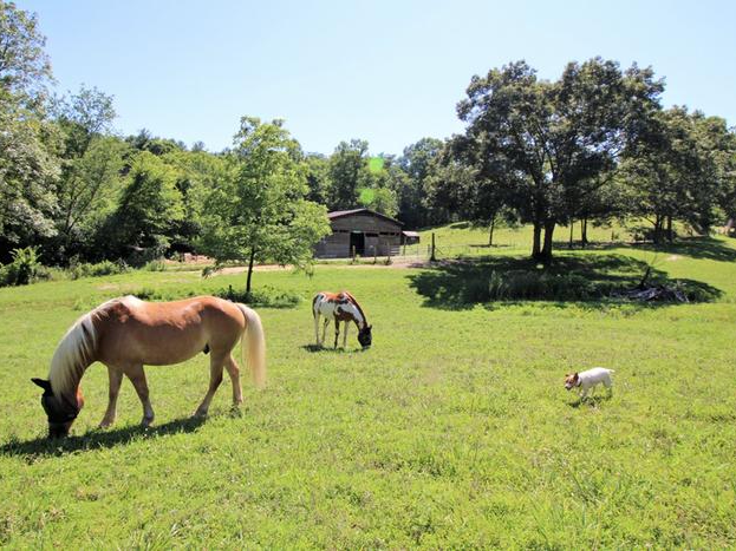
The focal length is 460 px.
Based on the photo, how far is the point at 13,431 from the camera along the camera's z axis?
21.4 ft

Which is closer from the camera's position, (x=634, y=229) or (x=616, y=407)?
(x=616, y=407)

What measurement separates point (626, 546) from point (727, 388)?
656 cm

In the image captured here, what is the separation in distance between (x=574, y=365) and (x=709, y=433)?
423 centimetres

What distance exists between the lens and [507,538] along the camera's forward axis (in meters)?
4.14

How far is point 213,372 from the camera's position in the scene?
7.31 meters

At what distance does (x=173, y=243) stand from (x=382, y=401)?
156 ft

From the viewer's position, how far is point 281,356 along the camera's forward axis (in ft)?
38.2

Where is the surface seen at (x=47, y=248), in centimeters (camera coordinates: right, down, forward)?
(-2727, -231, 3866)

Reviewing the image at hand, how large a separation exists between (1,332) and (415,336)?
1463 centimetres

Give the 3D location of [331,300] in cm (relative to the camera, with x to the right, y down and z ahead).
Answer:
(-104, 70, 1302)

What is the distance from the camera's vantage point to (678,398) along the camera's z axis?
8.30m

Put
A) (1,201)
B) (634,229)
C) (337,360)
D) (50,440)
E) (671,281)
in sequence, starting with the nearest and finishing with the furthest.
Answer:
(50,440), (337,360), (1,201), (671,281), (634,229)

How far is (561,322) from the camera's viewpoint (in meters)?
18.6

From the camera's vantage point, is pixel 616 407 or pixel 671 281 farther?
pixel 671 281

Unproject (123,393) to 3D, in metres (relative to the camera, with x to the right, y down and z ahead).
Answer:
(-4.59, 2.21, 8.57)

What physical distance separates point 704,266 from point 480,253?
18.9m

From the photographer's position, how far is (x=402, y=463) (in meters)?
5.54

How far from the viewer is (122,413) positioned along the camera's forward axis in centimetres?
733

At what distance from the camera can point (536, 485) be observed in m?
5.07

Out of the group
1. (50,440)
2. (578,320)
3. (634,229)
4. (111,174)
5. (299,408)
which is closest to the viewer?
(50,440)

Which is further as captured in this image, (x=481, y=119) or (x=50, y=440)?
(x=481, y=119)

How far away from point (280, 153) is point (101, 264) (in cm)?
2060
